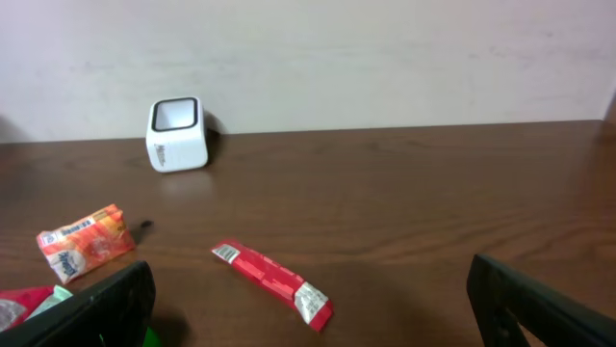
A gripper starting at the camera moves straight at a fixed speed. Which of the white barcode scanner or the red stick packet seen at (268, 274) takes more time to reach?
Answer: The white barcode scanner
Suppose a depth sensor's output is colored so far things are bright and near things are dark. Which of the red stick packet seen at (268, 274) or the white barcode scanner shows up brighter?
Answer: The white barcode scanner
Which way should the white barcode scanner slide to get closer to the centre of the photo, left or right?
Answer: Right
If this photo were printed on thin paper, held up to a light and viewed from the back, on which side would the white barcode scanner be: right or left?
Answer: Right
